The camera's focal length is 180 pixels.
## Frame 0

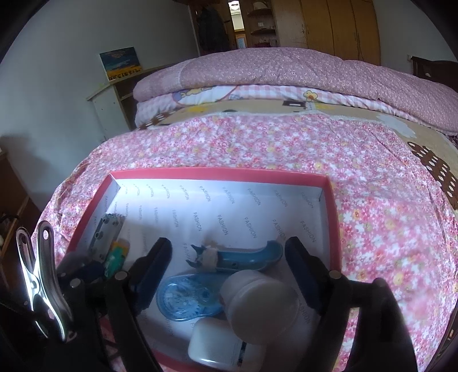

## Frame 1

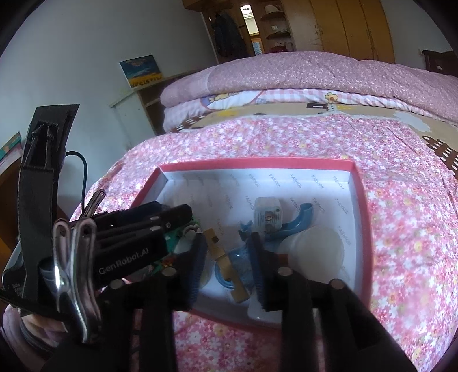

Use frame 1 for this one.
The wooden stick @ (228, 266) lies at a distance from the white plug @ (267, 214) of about 0.057 m.
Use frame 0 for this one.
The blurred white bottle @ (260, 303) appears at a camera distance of 0.077 m.
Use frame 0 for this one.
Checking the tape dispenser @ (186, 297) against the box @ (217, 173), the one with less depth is the tape dispenser.
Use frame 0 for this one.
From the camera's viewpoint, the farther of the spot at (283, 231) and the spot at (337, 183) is the spot at (337, 183).
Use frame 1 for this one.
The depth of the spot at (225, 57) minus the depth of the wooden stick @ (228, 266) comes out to 2.483 m.
